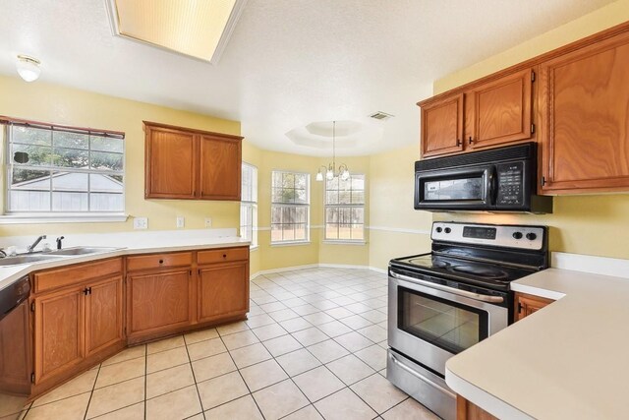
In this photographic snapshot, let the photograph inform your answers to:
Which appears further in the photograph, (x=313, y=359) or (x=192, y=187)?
(x=192, y=187)

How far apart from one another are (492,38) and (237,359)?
3.16 metres

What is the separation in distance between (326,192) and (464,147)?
4.06 m

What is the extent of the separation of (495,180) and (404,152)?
3458 mm

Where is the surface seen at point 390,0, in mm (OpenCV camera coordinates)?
(437, -1200, 1578)

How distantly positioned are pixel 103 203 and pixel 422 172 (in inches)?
127

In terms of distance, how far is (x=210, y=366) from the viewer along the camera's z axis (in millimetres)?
2273

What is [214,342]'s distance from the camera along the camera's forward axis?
2670 mm

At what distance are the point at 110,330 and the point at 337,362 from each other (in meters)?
1.97

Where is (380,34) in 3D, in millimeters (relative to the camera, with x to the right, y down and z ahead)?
(453, -1194, 1879)

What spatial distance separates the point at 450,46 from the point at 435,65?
0.25 m

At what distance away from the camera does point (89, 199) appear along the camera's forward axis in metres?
2.87

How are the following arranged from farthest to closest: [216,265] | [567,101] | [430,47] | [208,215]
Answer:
[208,215]
[216,265]
[430,47]
[567,101]

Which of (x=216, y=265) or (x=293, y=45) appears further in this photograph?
(x=216, y=265)

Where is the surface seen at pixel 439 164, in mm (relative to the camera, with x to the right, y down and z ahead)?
(1015, -366, 2230)

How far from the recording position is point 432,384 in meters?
1.77

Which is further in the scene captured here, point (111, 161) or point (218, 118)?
point (218, 118)

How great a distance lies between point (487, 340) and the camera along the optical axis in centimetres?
88

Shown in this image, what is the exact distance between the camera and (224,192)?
133 inches

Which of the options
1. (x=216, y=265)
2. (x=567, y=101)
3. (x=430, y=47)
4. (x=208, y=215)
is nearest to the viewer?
(x=567, y=101)

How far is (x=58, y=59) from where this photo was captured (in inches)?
88.2

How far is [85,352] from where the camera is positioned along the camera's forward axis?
2160mm

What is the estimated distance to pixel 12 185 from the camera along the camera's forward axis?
2535 millimetres
